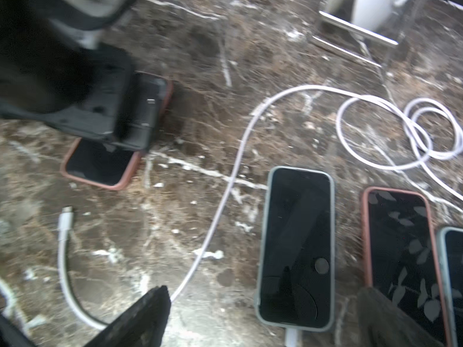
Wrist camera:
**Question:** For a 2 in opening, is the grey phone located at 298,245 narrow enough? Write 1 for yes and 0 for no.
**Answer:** 0

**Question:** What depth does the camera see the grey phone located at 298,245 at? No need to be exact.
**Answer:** ~8 in.

